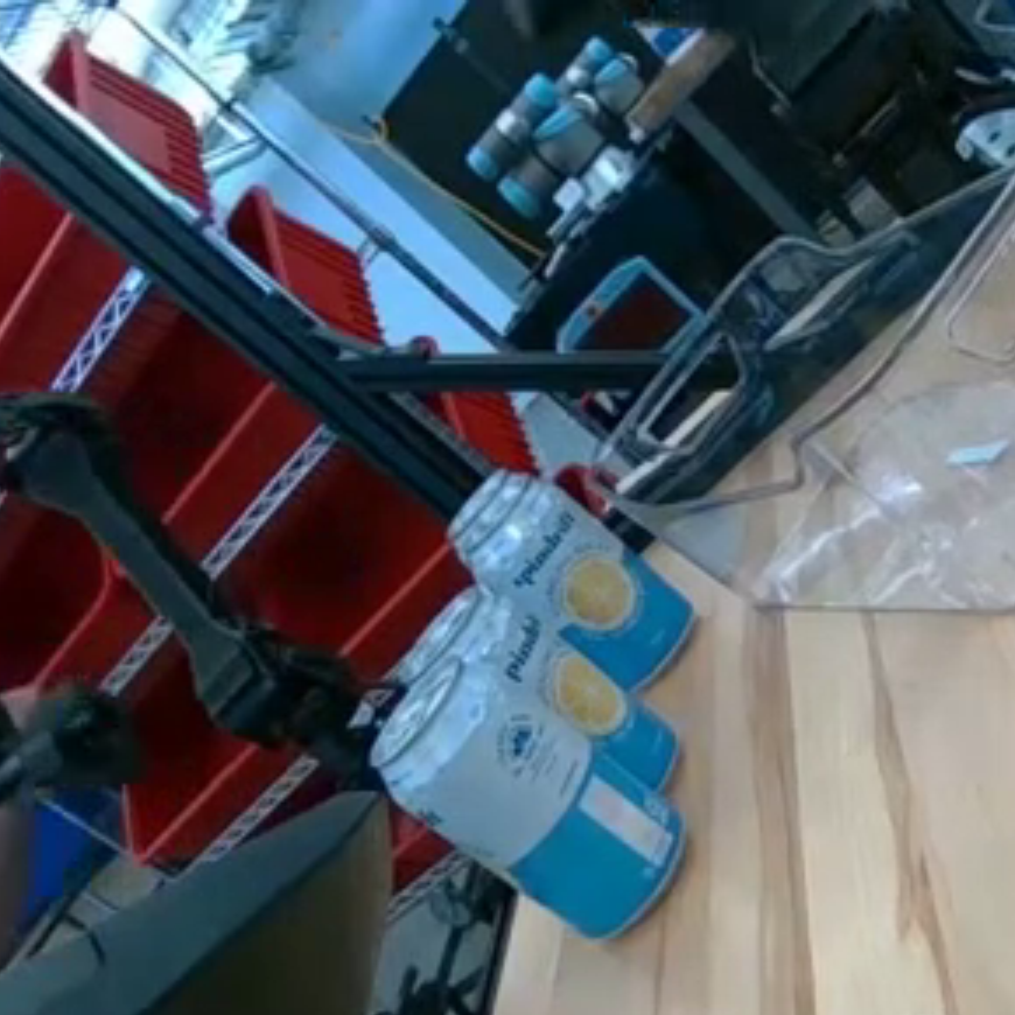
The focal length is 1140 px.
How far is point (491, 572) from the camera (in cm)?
58.7
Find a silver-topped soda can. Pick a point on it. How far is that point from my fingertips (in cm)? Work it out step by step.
Where the fingertips would meet: pixel (737, 828), depth ≈ 10.9 cm
Silver-topped soda can: pixel (495, 771), depth ≈ 42.7 cm
Forward = object depth − fingertip depth = 42.7 − 10.9 = 31.8 cm
Right of the fingertips ≈ -6.0 cm
Down from the fingertips ≈ 3.3 cm
Total distance = √(forward² + right² + down²) = √(31.8² + (-6.0)² + 3.3²) = 32.5 cm
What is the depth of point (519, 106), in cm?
327.6
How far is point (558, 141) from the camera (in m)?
3.30
